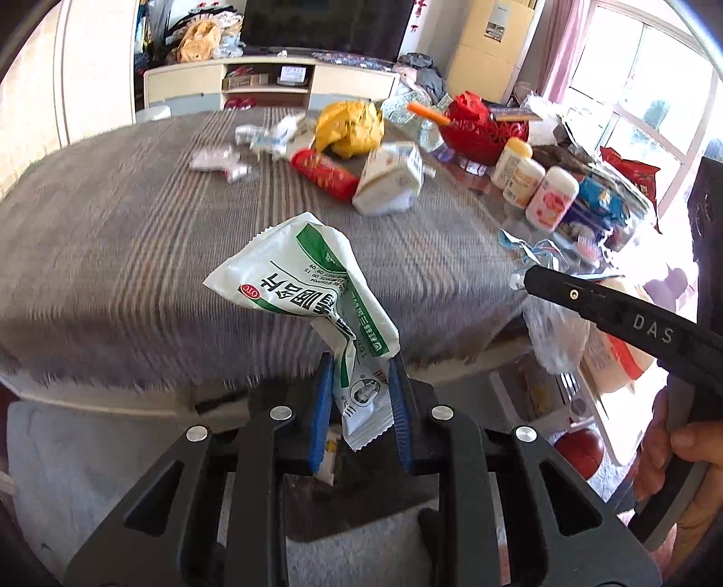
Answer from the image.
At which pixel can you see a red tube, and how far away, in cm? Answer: (325, 174), 27.6 cm
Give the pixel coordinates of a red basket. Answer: (483, 131)
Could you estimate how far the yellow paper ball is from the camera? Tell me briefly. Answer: It's 31.0 cm away.
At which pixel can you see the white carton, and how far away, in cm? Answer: (388, 181), 24.2 cm
